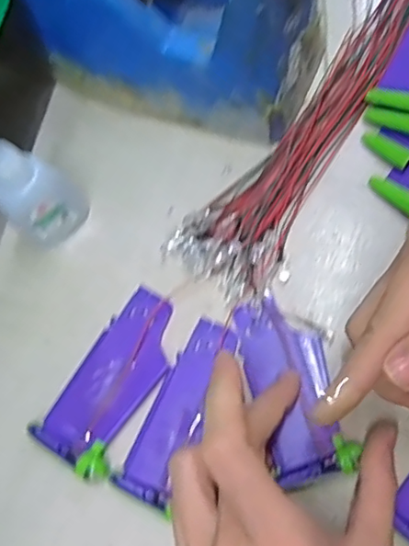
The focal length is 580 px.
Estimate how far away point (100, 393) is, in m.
0.27
